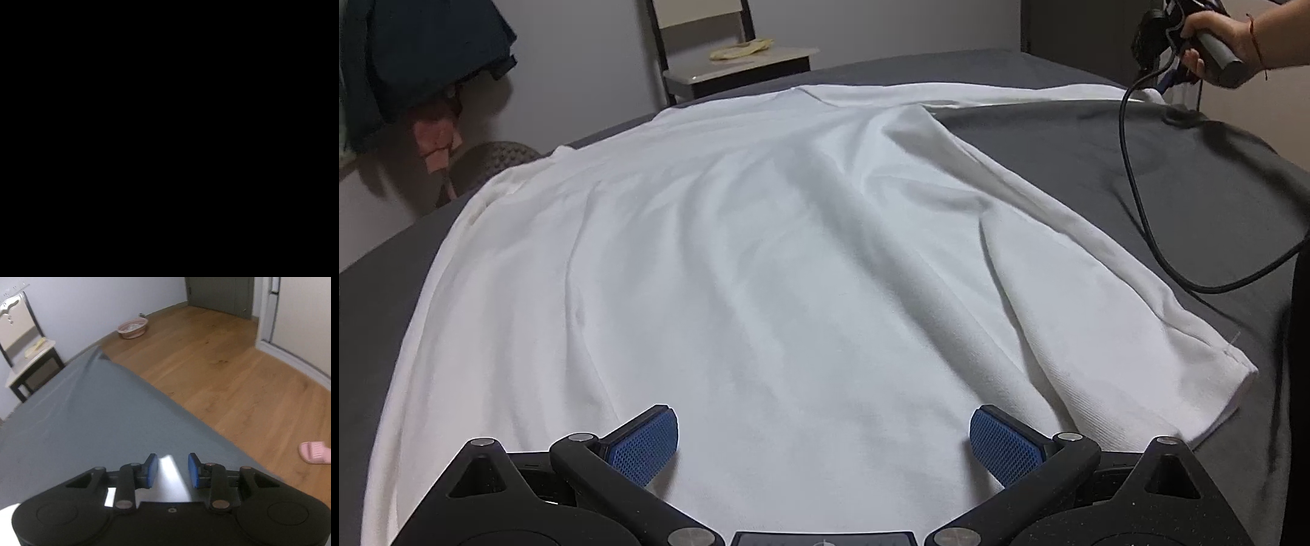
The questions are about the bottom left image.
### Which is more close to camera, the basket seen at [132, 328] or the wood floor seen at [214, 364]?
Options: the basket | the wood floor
the wood floor

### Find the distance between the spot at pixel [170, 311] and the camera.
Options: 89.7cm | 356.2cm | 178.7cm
178.7cm

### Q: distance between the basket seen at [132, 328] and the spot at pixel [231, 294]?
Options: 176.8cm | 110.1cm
110.1cm

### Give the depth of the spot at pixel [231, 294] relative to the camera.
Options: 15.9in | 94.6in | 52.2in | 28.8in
52.2in

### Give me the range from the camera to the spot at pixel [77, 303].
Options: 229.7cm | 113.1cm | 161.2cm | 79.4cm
113.1cm

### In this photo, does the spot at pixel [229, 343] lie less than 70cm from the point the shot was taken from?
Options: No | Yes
No

